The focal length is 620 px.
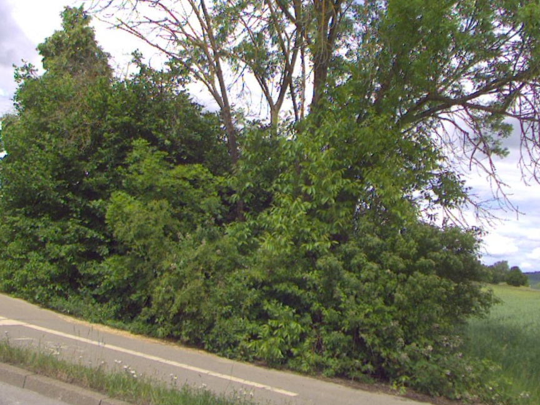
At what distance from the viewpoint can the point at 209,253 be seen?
11561mm

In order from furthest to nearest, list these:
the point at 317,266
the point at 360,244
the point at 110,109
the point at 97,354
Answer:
the point at 110,109 > the point at 360,244 > the point at 317,266 > the point at 97,354

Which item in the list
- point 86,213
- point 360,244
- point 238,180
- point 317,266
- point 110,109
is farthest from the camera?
point 86,213

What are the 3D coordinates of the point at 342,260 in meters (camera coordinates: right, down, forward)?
(1.25, 0.97, 10.80)

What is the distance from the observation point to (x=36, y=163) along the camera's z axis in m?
15.6

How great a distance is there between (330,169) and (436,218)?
2468mm

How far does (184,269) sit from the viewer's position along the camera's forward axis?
11348mm

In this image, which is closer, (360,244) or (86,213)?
(360,244)

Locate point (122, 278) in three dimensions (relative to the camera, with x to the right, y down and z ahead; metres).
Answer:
(-2.93, 1.45, 12.06)

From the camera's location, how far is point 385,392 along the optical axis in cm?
991

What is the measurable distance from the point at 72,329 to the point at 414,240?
6.33 m

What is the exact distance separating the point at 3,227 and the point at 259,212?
6.64 meters

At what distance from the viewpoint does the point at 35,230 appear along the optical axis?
14008 millimetres

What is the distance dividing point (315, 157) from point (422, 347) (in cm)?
367

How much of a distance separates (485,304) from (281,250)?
151 inches

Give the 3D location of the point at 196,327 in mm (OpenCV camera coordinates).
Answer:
(-1351, 2196, 11058)

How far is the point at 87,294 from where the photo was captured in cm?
1300

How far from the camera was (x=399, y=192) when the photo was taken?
11047 mm

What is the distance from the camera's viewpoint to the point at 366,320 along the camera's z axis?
406 inches

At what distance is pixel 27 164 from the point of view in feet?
50.9

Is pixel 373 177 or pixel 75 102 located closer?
pixel 373 177

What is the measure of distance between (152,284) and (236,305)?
162cm
